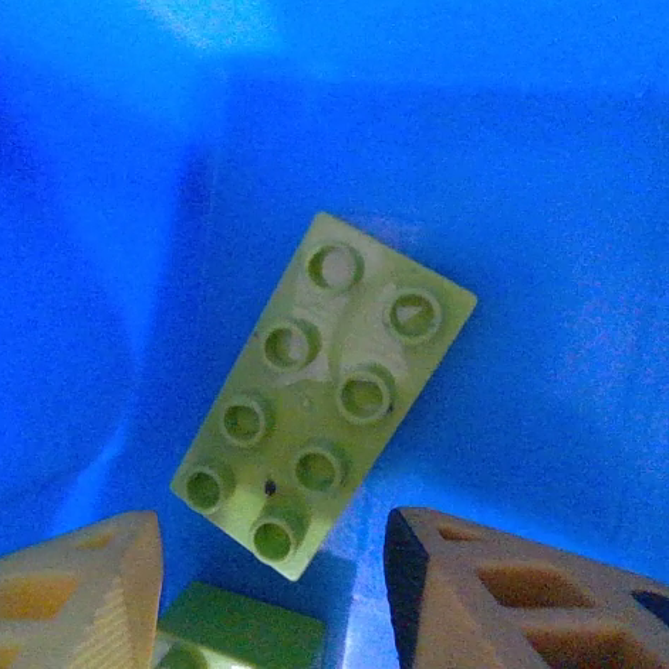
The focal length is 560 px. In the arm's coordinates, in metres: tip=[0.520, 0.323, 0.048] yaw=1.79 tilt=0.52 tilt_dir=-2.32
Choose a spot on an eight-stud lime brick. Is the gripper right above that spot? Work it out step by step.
Eight-stud lime brick: at (321, 392)
Going straight down, the gripper lands at: (291, 518)
Error right in the picture: about 0.005 m
Error up in the picture: about 0.023 m
Picture right, in the arm's axes = (cos(yaw), sin(yaw)) = (cos(1.79), sin(1.79)) = (-0.217, 0.976)
Picture up, in the arm's axes = (-sin(yaw), cos(yaw)) = (-0.976, -0.217)
Move = error right * picture right + error up * picture up = 0.005 * (-0.217, 0.976) + 0.023 * (-0.976, -0.217) = (-0.024, 0.000) m
Target = tip + move = (0.520, 0.323) + (-0.024, 0.000) = (0.496, 0.323) m
Distance to move = sqrt((-0.024)^2 + 0.000^2) = 0.024 m
Lined up (within 0.02 m)? 0.024 >= 0.02, so no
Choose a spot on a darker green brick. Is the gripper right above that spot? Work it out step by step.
Darker green brick: at (242, 634)
Going straight down, the gripper lands at: (291, 518)
Error right in the picture: about -0.011 m
Error up in the picture: about -0.025 m
Picture right, in the arm's axes = (cos(yaw), sin(yaw)) = (cos(1.79), sin(1.79)) = (-0.217, 0.976)
Picture up, in the arm's axes = (-sin(yaw), cos(yaw)) = (-0.976, -0.217)
Move = error right * picture right + error up * picture up = -0.011 * (-0.217, 0.976) + (-0.025) * (-0.976, -0.217) = (0.027, -0.005) m
Target = tip + move = (0.520, 0.323) + (0.027, -0.005) = (0.547, 0.318) m
Distance to move = sqrt(0.027^2 + (-0.005)^2) = 0.027 m
Lined up (within 0.02 m)? 0.027 >= 0.02, so no
